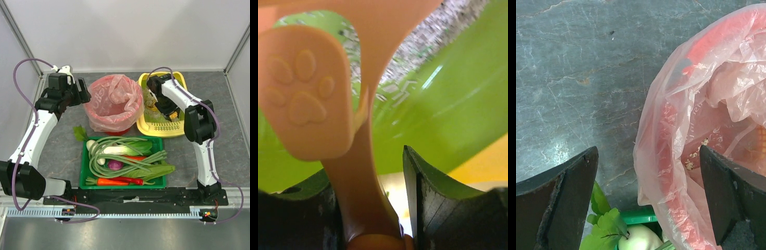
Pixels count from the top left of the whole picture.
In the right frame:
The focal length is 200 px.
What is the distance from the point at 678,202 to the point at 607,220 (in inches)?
5.40

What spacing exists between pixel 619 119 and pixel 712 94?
170 mm

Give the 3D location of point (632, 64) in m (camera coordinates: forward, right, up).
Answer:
(0.374, -0.014, 0.111)

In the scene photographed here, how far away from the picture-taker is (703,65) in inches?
6.37

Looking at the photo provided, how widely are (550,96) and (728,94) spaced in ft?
0.893

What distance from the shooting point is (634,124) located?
0.370 m

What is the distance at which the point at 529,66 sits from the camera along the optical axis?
335mm

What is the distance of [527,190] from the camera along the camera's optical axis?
0.076m

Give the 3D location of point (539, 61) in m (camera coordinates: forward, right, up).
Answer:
(0.339, -0.165, 0.103)

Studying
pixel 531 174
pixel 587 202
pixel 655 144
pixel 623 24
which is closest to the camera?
pixel 587 202

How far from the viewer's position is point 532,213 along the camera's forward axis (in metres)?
0.072

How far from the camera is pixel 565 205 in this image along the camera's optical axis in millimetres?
97

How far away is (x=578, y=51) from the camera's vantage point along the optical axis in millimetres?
353

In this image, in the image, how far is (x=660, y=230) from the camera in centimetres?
32.8

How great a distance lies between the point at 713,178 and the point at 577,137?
279 millimetres

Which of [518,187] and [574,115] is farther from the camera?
[574,115]

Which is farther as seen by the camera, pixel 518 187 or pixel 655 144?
pixel 655 144
